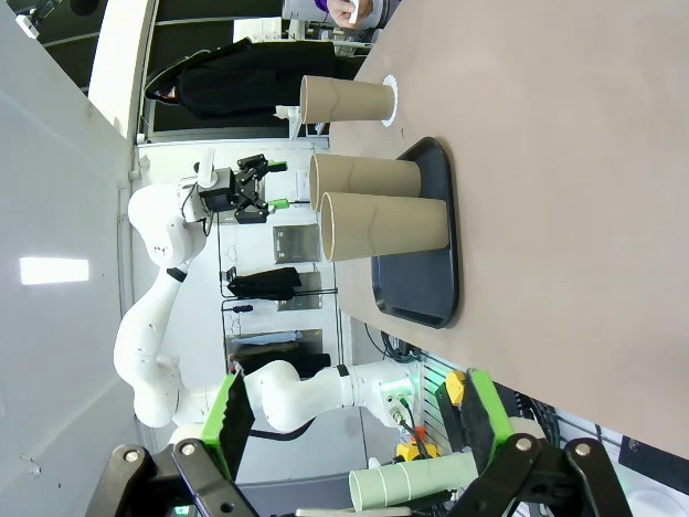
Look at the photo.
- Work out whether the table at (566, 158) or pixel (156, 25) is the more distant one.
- Pixel (156, 25).
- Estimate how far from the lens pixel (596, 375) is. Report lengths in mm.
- 266 mm.
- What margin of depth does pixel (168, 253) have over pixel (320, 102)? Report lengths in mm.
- 131 mm.
